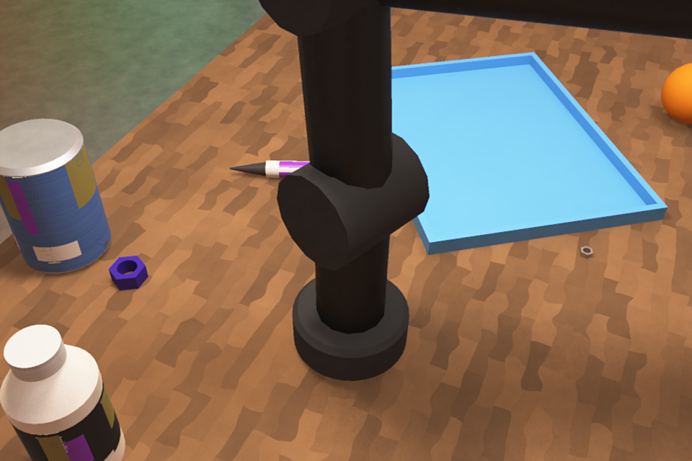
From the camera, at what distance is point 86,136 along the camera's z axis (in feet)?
5.980

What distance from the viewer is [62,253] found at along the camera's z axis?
0.568 metres

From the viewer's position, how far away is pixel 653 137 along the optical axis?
744mm

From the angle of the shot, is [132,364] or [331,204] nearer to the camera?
[331,204]

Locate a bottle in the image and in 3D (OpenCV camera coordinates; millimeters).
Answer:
(58,400), at (-161, 95, 393)

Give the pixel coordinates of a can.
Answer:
(51, 196)

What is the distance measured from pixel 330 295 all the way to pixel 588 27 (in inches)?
9.20

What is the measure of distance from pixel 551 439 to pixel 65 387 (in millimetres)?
314

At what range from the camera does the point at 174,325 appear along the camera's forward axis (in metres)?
0.546

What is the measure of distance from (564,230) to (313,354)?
10.53 inches

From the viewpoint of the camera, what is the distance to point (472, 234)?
23.84 inches

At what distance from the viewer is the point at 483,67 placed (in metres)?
0.839

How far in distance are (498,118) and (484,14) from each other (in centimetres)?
42.2

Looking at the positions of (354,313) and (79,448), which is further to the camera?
(354,313)

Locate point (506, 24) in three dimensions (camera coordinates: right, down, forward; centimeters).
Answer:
(21.4, -27.5, 93.4)

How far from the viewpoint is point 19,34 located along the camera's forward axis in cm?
223.6

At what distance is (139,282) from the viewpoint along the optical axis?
22.57 inches

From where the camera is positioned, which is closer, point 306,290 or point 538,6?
point 538,6

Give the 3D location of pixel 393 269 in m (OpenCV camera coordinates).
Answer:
(0.041, 0.033, 0.595)
